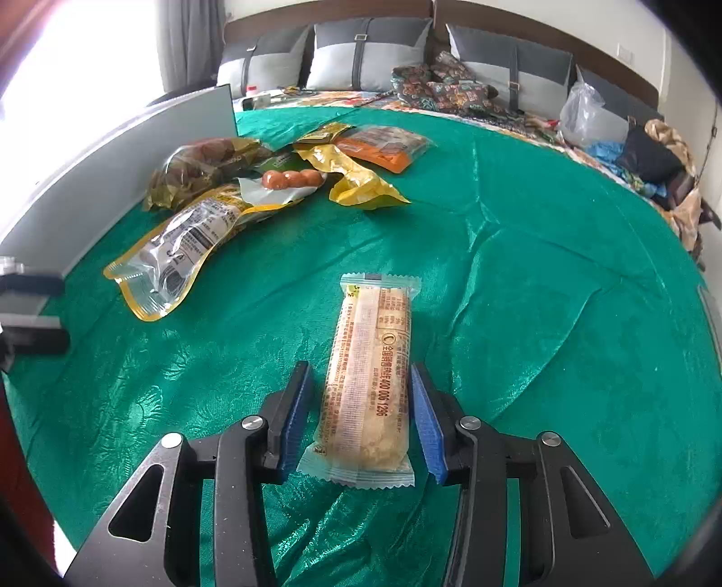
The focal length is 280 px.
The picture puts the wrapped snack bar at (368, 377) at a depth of 11.0 cm.
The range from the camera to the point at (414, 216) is 20.6 cm.
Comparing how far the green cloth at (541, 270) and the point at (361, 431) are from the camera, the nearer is the point at (361, 431).
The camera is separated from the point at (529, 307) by 14.9 cm.
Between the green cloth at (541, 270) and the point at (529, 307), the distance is 4.3 cm.
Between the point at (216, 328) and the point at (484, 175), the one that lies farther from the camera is the point at (484, 175).
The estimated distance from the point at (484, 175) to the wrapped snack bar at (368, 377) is 26.7 cm.
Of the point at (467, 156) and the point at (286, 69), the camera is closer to the point at (467, 156).
